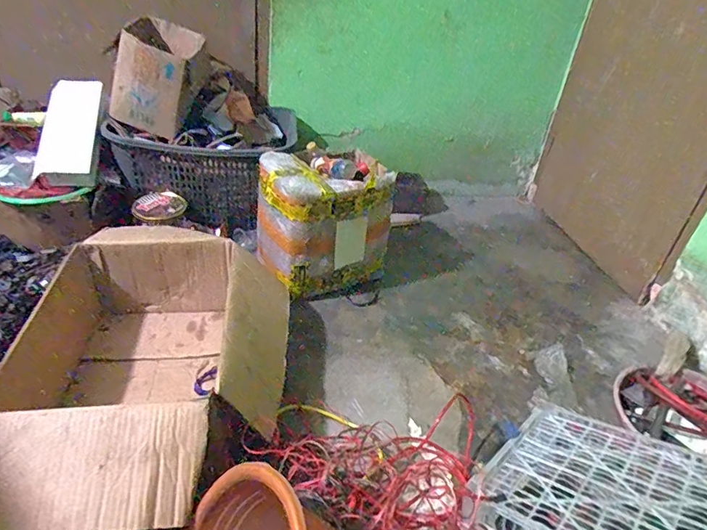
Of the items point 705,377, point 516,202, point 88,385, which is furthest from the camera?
point 516,202

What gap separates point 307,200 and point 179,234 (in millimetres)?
315

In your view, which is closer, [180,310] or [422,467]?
[422,467]

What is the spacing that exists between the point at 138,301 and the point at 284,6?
1.004 meters

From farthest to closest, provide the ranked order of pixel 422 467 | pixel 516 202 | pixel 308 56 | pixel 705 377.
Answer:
pixel 516 202 → pixel 308 56 → pixel 705 377 → pixel 422 467

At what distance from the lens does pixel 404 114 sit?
1821mm

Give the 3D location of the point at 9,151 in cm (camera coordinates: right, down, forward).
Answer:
(-91.1, -30.1, 126.0)

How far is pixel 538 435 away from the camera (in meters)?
0.841

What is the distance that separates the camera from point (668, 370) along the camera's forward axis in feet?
3.773

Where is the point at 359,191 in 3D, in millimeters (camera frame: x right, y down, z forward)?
(15, -184, 1187)

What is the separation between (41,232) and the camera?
1.281 metres

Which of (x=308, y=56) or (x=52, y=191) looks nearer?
(x=52, y=191)

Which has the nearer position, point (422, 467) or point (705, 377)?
point (422, 467)

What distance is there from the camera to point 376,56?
169.4 cm

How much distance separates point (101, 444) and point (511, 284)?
1.229 meters

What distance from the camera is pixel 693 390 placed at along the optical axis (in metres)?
1.113

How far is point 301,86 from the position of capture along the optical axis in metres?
1.617

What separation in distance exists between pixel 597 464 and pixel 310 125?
1.339 meters

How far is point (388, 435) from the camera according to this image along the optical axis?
94.1 centimetres

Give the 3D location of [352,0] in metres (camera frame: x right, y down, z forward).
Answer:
(-0.002, -0.866, 1.556)

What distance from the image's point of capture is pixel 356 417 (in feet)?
3.368

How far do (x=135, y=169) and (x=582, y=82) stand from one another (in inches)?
59.29

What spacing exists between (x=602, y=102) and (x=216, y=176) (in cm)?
130.9
